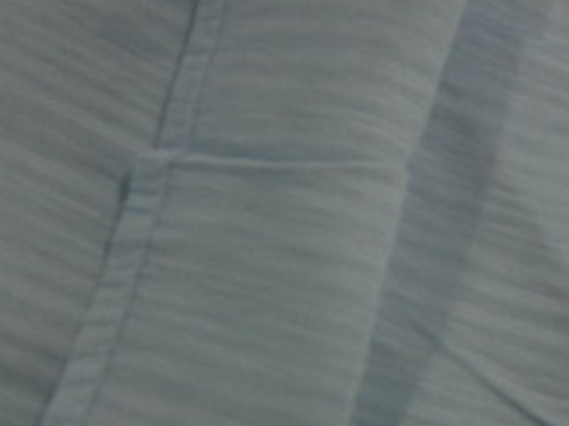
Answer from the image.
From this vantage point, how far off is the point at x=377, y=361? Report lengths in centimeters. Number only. 15.3
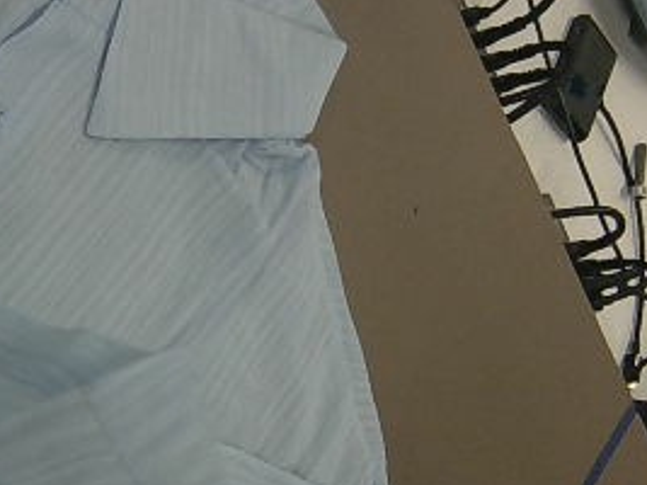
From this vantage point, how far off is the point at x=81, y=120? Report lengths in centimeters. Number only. 37.8
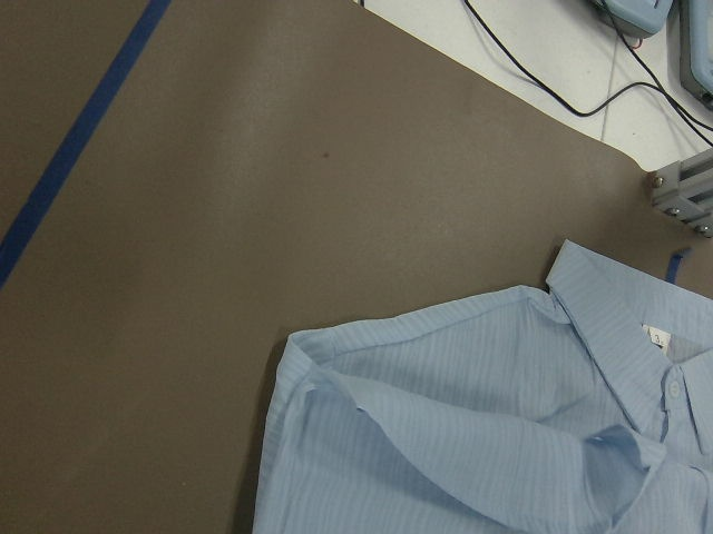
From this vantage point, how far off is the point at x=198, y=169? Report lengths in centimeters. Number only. 28.0
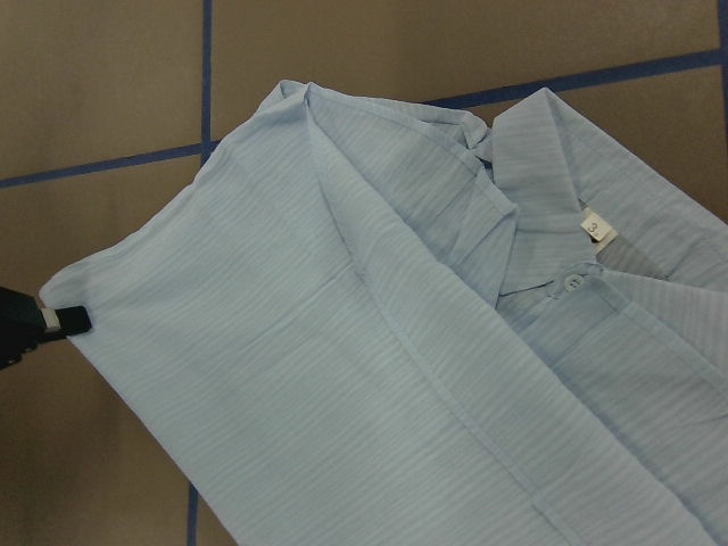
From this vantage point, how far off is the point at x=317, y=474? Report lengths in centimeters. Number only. 37.2
